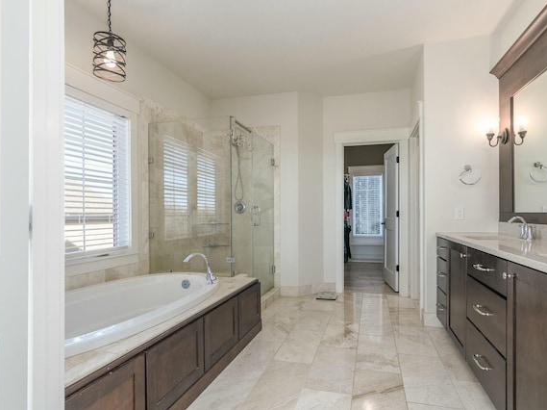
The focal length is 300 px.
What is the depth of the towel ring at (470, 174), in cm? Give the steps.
Opposite edges: (463, 166), (479, 181)
True size ≈ 19.9 cm
Apparent size = √((479 - 463)² + (181 - 166)²) = 22 px
Depth = focal length · true size / apparent size = 300 · 19.9 / 22 = 271.4 cm
